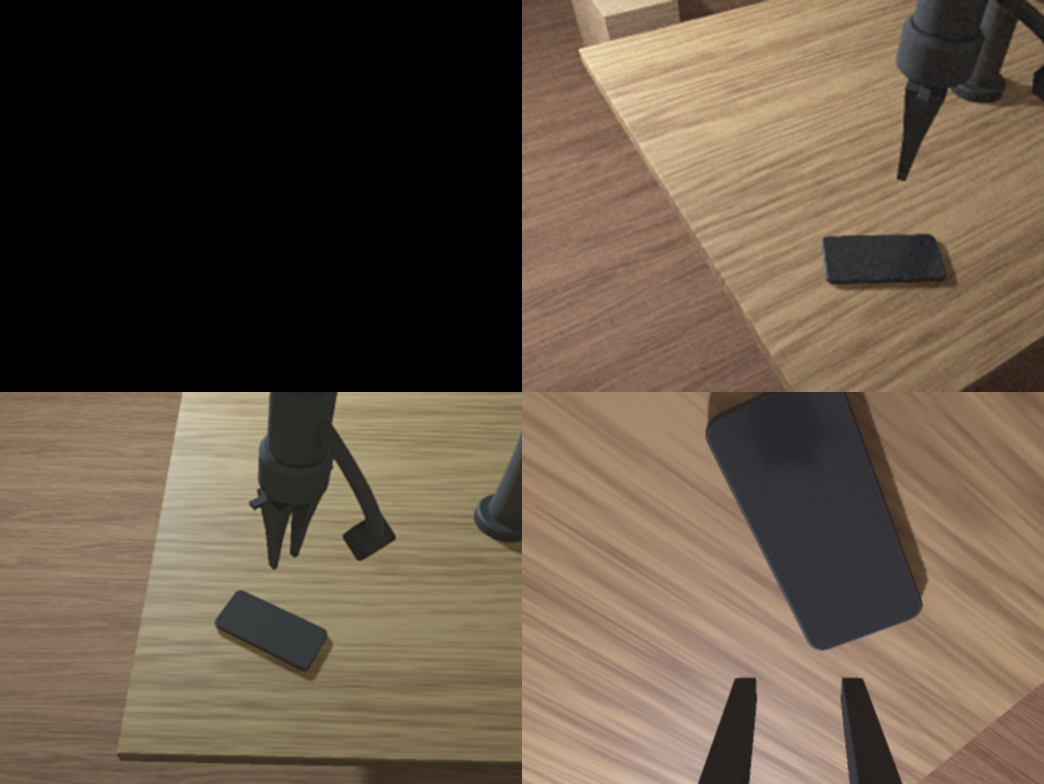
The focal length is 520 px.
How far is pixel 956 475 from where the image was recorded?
26.1cm

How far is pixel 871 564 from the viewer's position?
0.275 metres

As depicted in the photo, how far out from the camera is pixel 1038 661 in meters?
0.314

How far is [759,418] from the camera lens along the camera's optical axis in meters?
0.240

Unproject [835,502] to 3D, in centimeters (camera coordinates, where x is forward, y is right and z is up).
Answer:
(25.9, 2.6, 4.3)

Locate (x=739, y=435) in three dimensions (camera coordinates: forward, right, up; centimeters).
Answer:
(24.4, -2.1, 7.2)

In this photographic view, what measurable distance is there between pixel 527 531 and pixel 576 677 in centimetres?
9.6

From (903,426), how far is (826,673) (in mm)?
152

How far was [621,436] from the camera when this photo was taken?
0.253 m

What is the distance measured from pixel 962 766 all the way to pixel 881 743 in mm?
1329

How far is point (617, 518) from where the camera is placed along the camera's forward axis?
27.2cm

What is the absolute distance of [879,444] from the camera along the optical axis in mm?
254

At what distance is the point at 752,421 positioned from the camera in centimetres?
24.1

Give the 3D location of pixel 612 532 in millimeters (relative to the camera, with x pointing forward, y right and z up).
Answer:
(276, -91, 29)

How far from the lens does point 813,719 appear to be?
33.6cm

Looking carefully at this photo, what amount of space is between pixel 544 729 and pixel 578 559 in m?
0.129
